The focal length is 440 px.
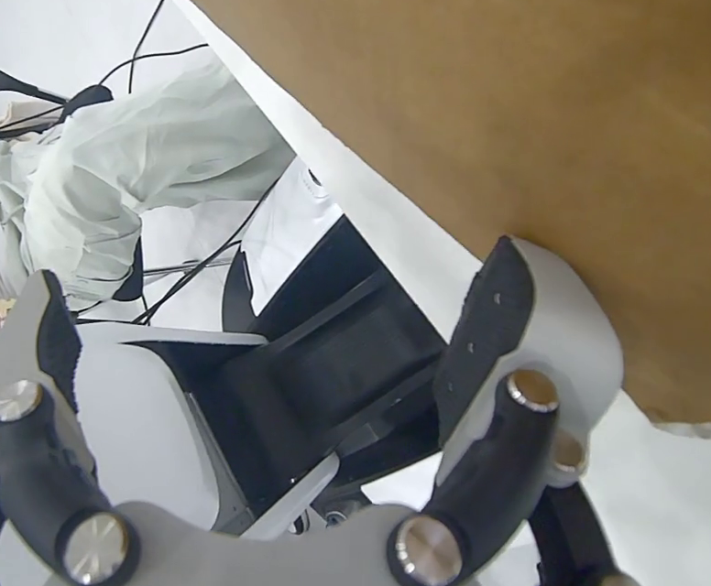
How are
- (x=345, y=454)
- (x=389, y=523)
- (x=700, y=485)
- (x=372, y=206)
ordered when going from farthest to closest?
1. (x=345, y=454)
2. (x=372, y=206)
3. (x=700, y=485)
4. (x=389, y=523)

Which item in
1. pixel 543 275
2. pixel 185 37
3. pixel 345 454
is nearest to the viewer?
pixel 543 275

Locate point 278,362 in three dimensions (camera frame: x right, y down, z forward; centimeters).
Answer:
(-11.4, 9.9, 62.7)

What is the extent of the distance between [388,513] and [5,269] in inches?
35.77

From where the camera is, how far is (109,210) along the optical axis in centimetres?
60.3

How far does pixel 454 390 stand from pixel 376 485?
63.4 cm

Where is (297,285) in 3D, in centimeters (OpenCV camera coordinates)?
(-9.2, -1.1, 65.2)

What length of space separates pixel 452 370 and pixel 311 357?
54.4 centimetres

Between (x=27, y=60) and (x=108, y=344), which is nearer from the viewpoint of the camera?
(x=108, y=344)

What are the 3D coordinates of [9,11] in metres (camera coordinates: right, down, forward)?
(-2.028, -1.658, 2.075)

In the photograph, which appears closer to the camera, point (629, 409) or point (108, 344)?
point (629, 409)

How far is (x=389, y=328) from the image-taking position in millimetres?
660

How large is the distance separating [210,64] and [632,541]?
0.74m

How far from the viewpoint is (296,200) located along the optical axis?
2.134 feet

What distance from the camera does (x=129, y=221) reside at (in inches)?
26.03

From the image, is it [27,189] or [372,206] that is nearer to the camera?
[372,206]

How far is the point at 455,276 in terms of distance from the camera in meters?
0.24

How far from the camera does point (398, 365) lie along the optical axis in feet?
2.12

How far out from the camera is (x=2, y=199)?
0.69 meters

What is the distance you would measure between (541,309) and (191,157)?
620 millimetres

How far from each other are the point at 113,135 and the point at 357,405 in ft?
1.66

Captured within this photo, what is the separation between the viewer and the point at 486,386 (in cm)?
8.5

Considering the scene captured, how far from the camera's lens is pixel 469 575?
61mm
